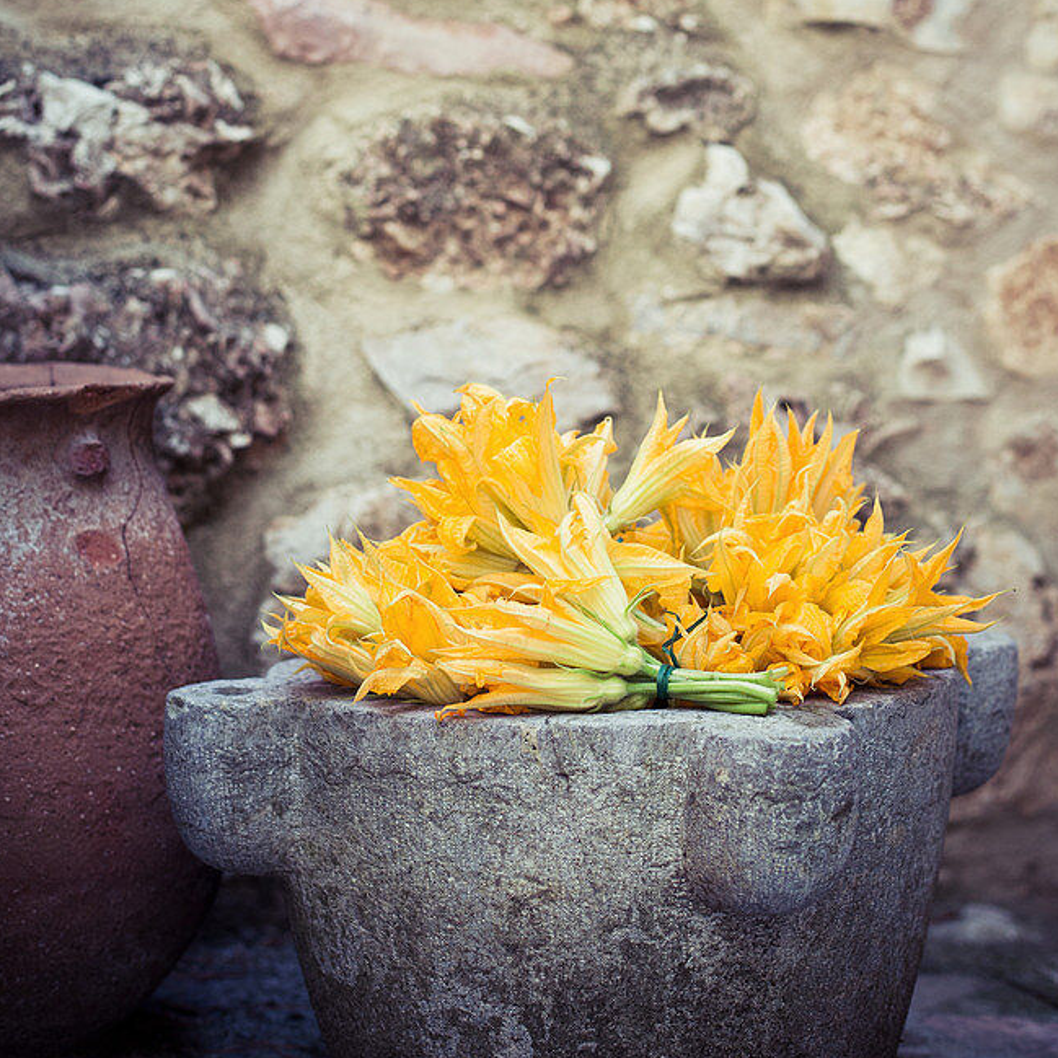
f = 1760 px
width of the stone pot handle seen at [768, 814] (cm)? Just about 8.5 centimetres.
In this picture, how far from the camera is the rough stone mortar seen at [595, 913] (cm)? Roughly 76.4 centimetres.
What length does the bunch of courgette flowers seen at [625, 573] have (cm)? I make the bunch of courgette flowers seen at [625, 573] about 32.3 centimetres.
